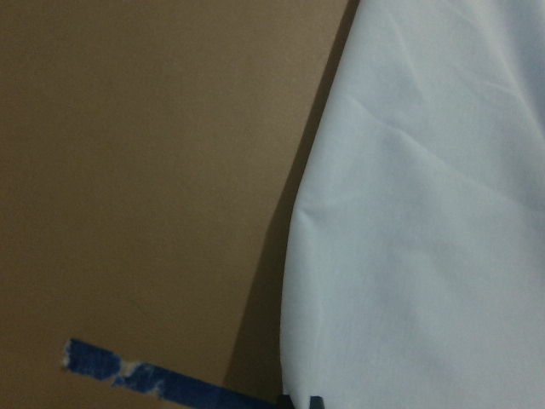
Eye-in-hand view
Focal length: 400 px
Give the 3D distance separating pixel [170, 239] and pixel [150, 118]. Roughly is fine.
Straight line: 5 centimeters.

What distance separates pixel [530, 245] from the camera? Roughly is fine.
About 22 centimeters.

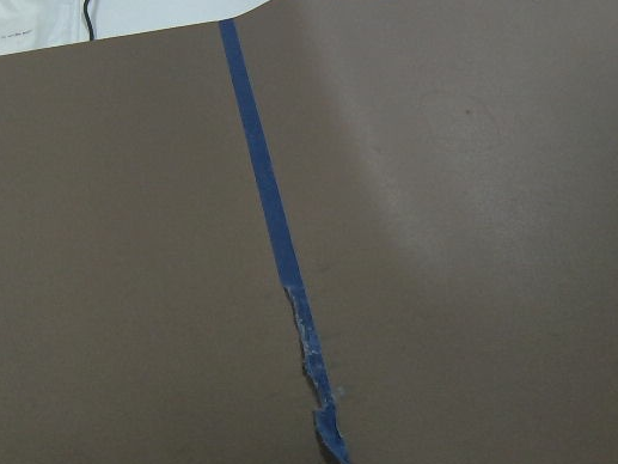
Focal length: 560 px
Give the 3D distance separating pixel [277, 298] and pixel [522, 348]. Roughly is fine.
Straight line: 11 centimeters.

What distance separates pixel [522, 348] from the camera? Roughly is fine.
About 24 centimeters.

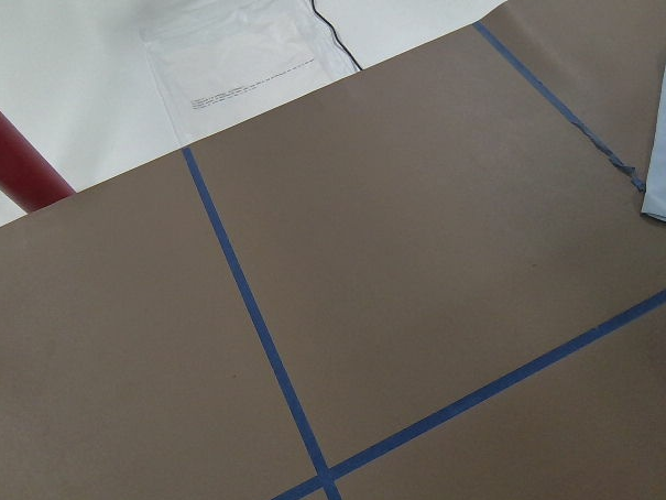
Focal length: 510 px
Give the 3D distance separating pixel [598, 33] and pixel [606, 428]. Roughly is fine.
Straight line: 47 centimeters.

What distance separates pixel [227, 360] from the camera? Roughly is fine.
About 47 centimeters.

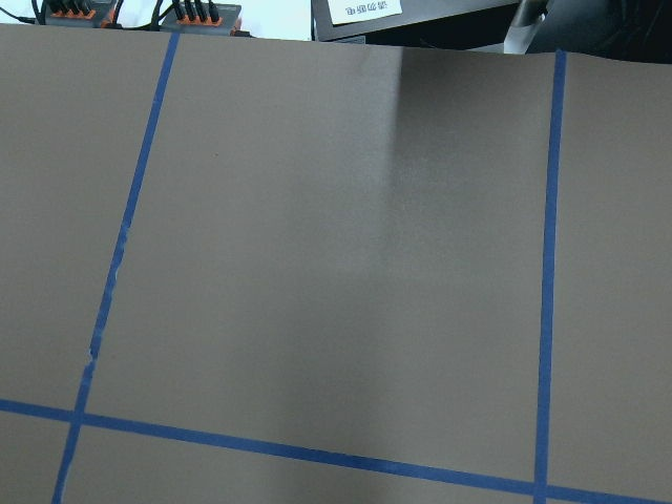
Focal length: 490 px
Give the 3D distance separating pixel [281, 130] and pixel [317, 204]. Roughly is fine.
Straight line: 9 centimeters.

What distance separates pixel [602, 49] from the camera? Roughly is fine.
About 55 centimeters.

